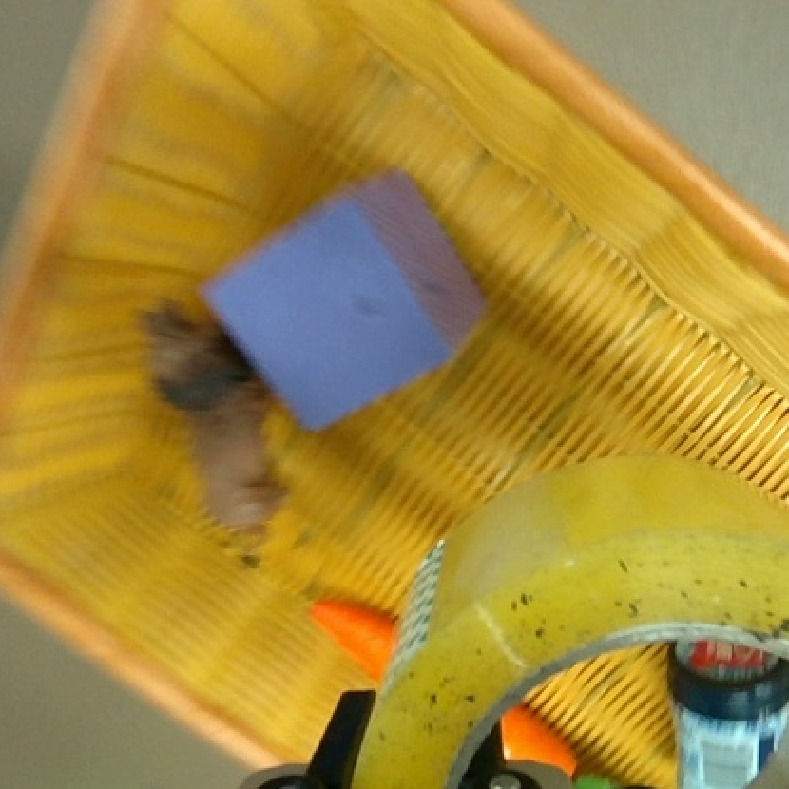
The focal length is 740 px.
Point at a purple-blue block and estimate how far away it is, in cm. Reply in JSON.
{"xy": [339, 295], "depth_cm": 22.7}
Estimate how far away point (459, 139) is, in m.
0.257
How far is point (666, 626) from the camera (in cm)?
10.7
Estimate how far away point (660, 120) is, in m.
0.252
